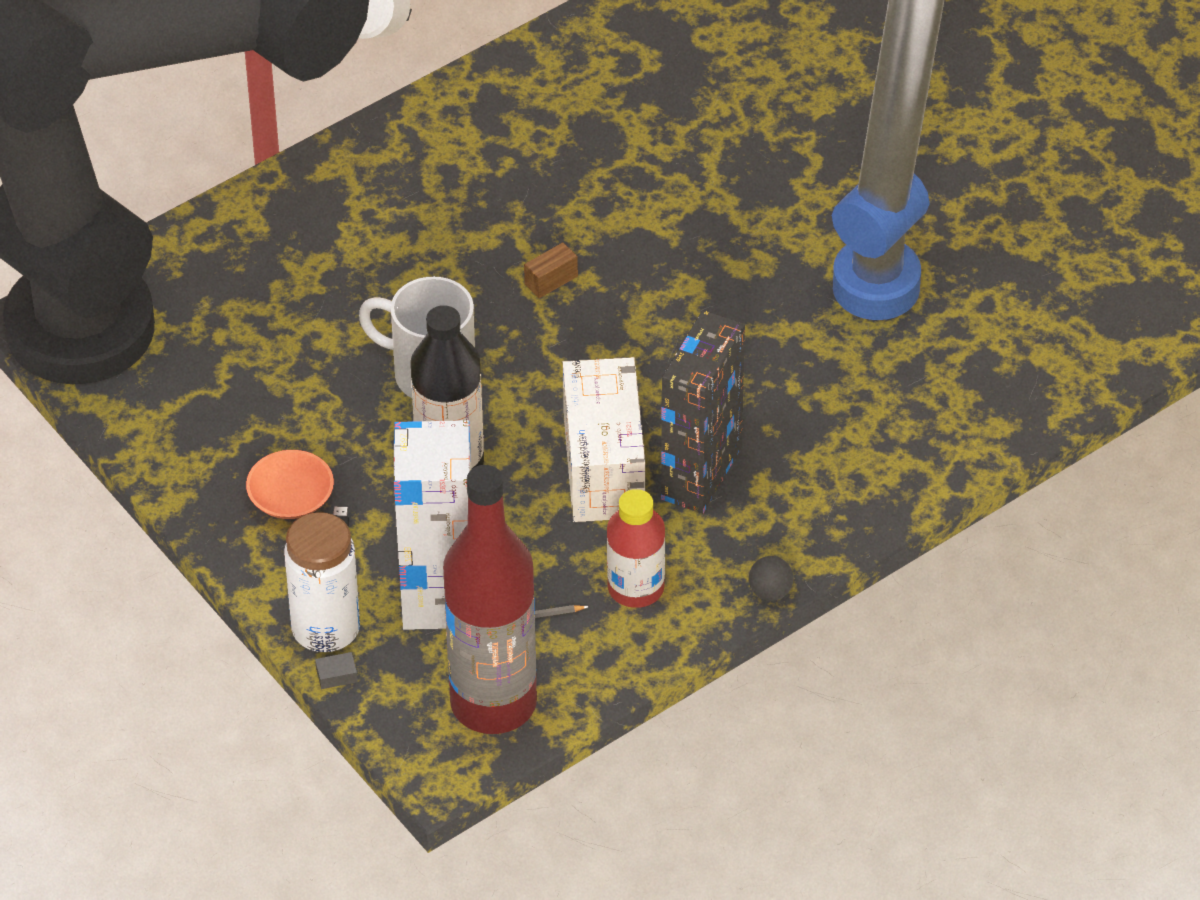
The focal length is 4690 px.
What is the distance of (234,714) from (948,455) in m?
0.942

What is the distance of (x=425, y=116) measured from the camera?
455.9 centimetres

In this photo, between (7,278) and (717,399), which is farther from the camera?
(7,278)

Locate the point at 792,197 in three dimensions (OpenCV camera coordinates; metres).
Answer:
(0.184, -0.241, 4.486)

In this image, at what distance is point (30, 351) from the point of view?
4.322 m

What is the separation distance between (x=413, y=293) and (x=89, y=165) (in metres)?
0.325

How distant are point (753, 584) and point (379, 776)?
37.8 cm

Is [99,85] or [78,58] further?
[99,85]

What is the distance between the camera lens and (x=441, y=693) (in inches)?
161.62

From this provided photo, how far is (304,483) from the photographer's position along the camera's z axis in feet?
13.961

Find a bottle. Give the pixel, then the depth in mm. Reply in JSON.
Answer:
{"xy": [448, 377], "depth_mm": 4151}

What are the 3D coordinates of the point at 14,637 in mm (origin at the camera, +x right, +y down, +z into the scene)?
(-614, 197, 4920)

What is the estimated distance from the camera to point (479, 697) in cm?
403.8

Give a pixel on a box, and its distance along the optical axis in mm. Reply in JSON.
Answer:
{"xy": [602, 435], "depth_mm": 4191}

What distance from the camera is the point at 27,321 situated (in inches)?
170.99

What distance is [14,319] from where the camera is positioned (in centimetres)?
434.5

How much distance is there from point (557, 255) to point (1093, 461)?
900 mm

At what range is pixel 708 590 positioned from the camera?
4177 mm

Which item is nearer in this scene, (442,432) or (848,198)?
(442,432)
